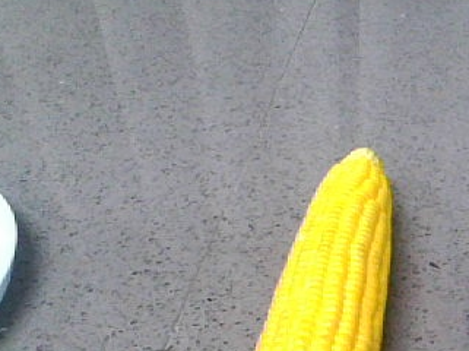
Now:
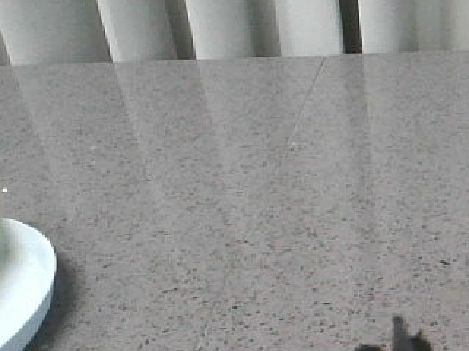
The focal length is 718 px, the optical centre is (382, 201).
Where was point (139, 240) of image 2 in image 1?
[109, 205]
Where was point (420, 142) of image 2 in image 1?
[415, 112]
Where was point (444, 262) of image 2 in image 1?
[434, 265]
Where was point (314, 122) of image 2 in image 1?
[304, 74]
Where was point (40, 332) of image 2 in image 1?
out of view
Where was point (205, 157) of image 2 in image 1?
[184, 107]
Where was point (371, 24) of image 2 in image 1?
out of view
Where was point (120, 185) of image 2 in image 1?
[90, 133]
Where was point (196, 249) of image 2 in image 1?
[170, 222]
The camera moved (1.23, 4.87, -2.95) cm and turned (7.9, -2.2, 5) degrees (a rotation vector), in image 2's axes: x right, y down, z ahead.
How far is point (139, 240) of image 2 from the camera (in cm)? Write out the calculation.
Match in image 1: (109, 205)
Lens distortion: small
Corrected for the turn = (109, 205) rotated by (-7.9, 2.2, -5) degrees = (143, 327)
Shift in y = 327 − 240 = 87 px
Pixels from centre = 327 − 201 = 126 px
Depth = (focal length × move down − pixels from centre × move ahead) / shift = (718 × 4.87 − 126 × (-2.95)) / 87 = (3496.66 − (-371.7)) / 87 = 3868.36 / 87 = 44.5 cm
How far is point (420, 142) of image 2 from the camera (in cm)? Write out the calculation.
Match in image 1: (415, 112)
Lens distortion: small
Corrected for the turn = (415, 112) rotated by (-7.9, 2.2, -5) degrees = (439, 208)
Shift in y = 208 − 142 = 66 px
Pixels from centre = 208 − 201 = 7 px
Depth = (focal length × move down − pixels from centre × move ahead) / shift = (718 × 4.87 − 7 × (-2.95)) / 66 = (3496.66 − (-20.65)) / 66 = 3517.31 / 66 = 53.3 cm
